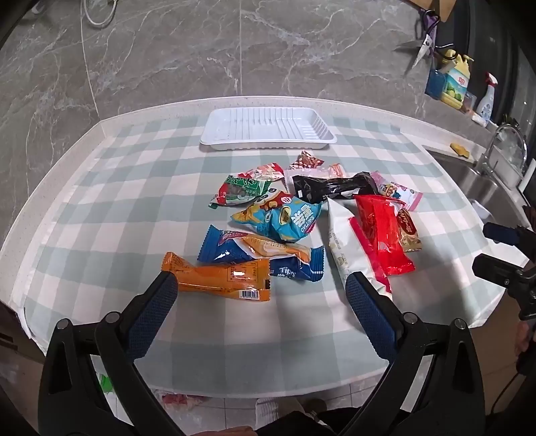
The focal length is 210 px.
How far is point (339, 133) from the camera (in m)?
0.47
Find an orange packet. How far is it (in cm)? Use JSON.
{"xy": [246, 280], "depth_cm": 19.0}
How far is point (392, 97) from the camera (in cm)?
47.9
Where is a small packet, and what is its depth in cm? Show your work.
Pixel: (293, 261)
Endpoints: (203, 243), (323, 265)
Apparent size = sqrt((323 - 203)**2 + (265 - 243)**2) = 122 px
Physical size ~ 12.8 cm
Distance from the camera = focal length * physical size / apparent size = 210 * 12.8 / 122 = 22.0 cm
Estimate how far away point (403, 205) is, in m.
0.24
